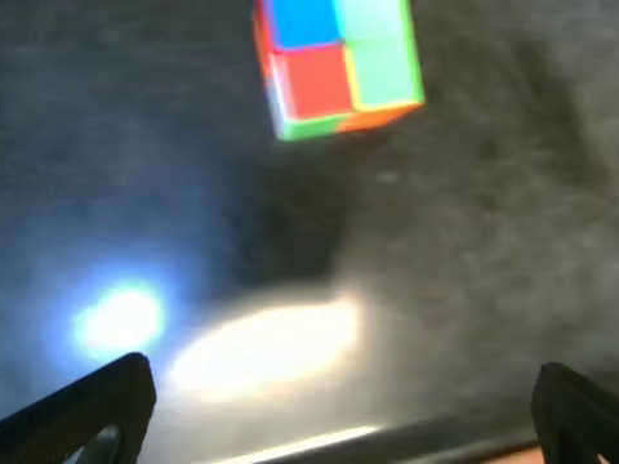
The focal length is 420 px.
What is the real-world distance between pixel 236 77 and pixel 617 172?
0.586 ft

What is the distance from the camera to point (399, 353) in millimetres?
191

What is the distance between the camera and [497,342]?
0.193 meters

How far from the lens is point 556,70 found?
181mm

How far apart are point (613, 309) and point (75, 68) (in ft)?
0.862

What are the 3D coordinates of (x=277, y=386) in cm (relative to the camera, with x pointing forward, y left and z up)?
(19.0, 1.4, -6.9)

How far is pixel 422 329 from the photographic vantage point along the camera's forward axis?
0.626 feet

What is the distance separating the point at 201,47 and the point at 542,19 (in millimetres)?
147

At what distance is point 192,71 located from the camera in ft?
0.572

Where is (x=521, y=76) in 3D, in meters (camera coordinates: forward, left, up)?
(0.180, -0.094, 0.069)

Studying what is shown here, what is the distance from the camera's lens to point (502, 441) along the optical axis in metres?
0.193

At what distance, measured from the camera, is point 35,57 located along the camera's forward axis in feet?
0.566

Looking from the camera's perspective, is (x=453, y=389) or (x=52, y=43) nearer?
(x=52, y=43)

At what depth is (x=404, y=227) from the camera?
185 mm

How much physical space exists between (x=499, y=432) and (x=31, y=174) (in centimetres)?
23.8

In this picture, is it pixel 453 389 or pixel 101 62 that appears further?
pixel 453 389
